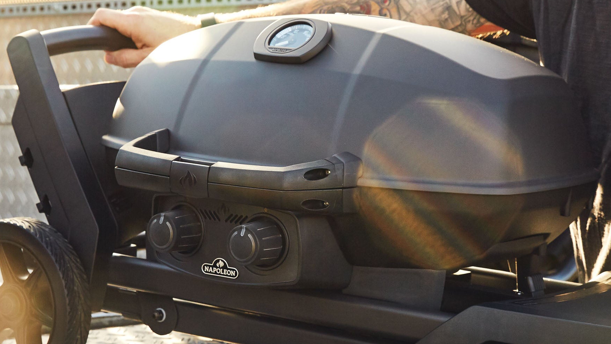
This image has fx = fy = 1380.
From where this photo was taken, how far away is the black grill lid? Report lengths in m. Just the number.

1.65

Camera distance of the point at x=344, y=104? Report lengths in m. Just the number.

1.65

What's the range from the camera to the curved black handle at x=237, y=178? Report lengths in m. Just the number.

1.68

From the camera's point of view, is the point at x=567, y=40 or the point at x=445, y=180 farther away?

point at x=567, y=40

